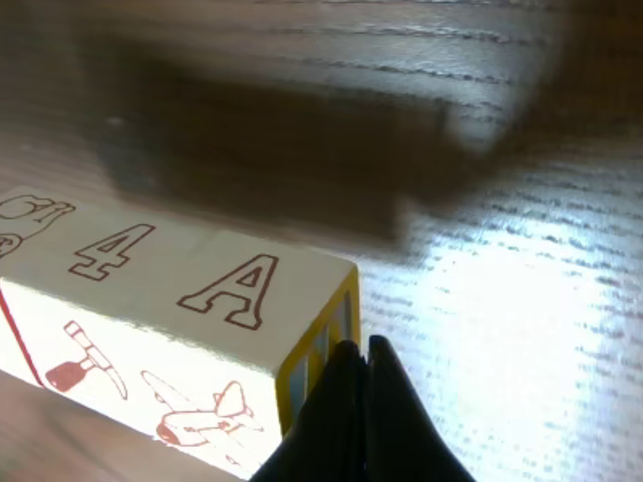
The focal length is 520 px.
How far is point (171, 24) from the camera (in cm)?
11.5
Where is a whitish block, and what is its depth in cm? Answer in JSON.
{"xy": [163, 318], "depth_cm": 8.6}
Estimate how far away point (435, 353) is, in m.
0.13
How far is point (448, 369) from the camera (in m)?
0.13
